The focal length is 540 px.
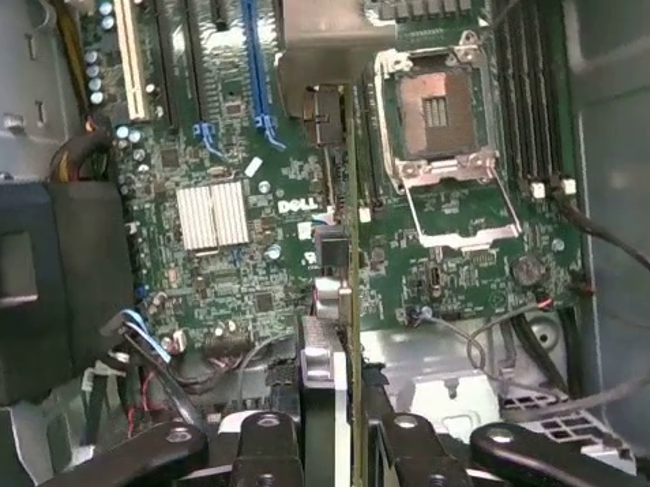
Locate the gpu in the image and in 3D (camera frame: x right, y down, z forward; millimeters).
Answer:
(326, 344), at (0, 27, 144)

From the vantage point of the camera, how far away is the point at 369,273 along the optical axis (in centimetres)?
37.4

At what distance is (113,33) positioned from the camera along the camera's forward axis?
0.343m

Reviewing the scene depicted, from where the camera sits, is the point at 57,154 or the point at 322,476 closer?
the point at 322,476

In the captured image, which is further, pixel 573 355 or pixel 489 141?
pixel 573 355

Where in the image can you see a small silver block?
(211, 214)

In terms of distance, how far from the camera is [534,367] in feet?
1.327

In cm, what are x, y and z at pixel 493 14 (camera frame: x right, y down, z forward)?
(11.3, -15.3, 35.7)

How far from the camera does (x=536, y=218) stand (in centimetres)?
37.4

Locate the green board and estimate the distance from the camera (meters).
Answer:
(230, 133), 0.358 meters

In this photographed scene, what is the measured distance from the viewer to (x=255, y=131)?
359 mm

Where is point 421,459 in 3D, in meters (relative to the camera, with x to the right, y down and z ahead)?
(0.017, 0.037, 0.095)

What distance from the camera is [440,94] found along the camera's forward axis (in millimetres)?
360

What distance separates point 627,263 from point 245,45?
0.275 metres

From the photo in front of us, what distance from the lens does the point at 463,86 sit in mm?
360

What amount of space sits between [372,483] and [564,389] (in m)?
0.328

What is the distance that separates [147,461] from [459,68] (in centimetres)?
33.0

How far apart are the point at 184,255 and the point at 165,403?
9.8cm

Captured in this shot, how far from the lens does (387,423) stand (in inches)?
4.41

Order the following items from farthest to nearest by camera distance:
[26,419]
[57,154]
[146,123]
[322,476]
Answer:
[146,123]
[57,154]
[26,419]
[322,476]
